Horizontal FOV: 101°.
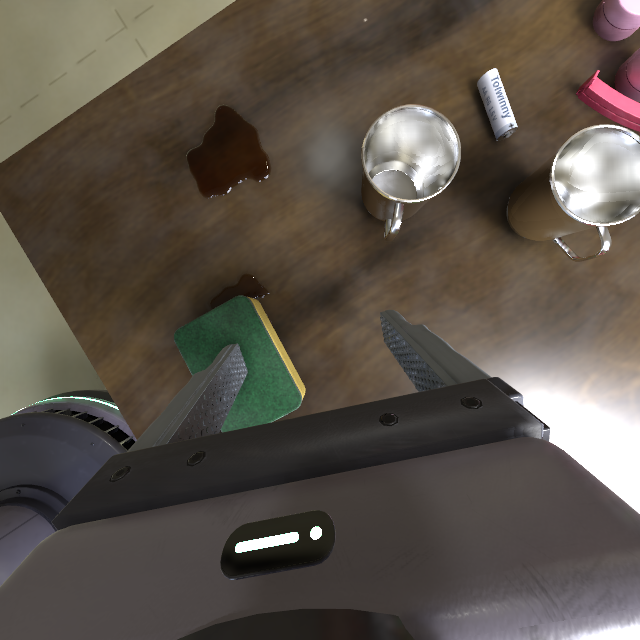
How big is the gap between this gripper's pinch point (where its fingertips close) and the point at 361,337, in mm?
53

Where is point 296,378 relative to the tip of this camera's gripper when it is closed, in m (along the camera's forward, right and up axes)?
(0.020, -0.013, -0.030)

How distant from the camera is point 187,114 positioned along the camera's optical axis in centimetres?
22.5

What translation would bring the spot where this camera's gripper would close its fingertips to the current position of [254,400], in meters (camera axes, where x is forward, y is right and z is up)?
(0.006, -0.042, -0.043)

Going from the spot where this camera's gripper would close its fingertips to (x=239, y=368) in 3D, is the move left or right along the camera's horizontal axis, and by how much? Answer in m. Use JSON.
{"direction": "left", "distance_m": 0.048}

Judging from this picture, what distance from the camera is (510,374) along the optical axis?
0.700ft

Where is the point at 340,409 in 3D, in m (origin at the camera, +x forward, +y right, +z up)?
(0.073, 0.006, -0.025)

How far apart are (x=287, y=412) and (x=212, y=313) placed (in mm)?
91

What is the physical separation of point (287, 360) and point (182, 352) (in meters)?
0.078

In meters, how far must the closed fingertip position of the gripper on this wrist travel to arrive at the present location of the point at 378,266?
0.089

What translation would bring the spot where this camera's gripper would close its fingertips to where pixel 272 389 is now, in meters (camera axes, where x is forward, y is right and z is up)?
(0.005, -0.029, -0.035)

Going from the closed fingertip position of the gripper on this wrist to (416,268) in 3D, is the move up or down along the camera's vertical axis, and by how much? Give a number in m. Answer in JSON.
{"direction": "up", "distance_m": 0.059}

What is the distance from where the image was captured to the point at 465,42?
8.45 inches

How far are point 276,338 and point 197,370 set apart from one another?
63 mm

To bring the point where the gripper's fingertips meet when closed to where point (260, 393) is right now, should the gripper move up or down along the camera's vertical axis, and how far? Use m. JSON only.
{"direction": "down", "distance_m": 0.038}

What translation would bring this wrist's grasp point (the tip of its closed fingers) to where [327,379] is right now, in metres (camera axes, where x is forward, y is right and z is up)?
(0.035, 0.012, -0.034)

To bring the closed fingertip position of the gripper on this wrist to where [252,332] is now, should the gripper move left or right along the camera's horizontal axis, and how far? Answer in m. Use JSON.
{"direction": "left", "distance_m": 0.044}

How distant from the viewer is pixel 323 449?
0.199 ft

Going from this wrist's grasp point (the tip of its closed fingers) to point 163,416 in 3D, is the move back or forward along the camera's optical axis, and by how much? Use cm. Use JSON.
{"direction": "back", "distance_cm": 7.4}

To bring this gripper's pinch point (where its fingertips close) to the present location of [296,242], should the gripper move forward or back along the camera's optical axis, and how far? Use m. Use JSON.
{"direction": "forward", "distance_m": 0.036}
